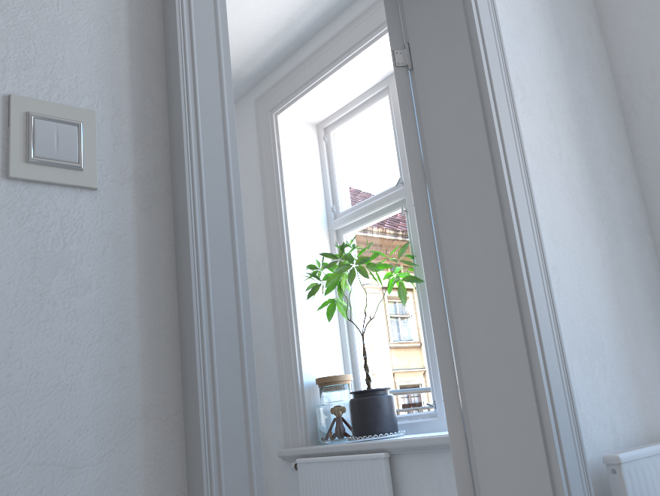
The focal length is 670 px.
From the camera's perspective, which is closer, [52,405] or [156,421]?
[52,405]

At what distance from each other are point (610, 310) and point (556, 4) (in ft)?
3.35

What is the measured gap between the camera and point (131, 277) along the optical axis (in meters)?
1.01

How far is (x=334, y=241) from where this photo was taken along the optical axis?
3941 millimetres

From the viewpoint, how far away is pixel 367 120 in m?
3.86

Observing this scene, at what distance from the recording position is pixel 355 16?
344 cm

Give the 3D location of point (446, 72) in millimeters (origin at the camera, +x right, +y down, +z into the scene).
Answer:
(314, -470, 1781)

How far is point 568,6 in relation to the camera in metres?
2.21

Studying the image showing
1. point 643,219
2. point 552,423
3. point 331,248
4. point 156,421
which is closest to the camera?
point 156,421

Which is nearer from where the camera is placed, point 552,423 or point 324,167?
point 552,423

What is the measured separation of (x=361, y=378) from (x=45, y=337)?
2930 mm

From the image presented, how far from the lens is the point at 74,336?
932 millimetres

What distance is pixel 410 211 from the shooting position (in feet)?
11.3

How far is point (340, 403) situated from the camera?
340 cm

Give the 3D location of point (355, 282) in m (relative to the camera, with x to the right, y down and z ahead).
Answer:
(0.15, 0.20, 3.84)

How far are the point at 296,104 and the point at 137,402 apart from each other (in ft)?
10.2

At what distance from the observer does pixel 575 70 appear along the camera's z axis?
211 centimetres

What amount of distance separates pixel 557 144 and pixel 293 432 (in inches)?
89.0

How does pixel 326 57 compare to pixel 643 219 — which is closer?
pixel 643 219

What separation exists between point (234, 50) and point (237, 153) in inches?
111

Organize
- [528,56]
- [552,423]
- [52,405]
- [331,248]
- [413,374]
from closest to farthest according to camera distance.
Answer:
1. [52,405]
2. [552,423]
3. [528,56]
4. [413,374]
5. [331,248]

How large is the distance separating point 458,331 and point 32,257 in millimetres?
1072

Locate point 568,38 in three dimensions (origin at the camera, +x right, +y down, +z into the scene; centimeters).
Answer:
(78, -68, 215)
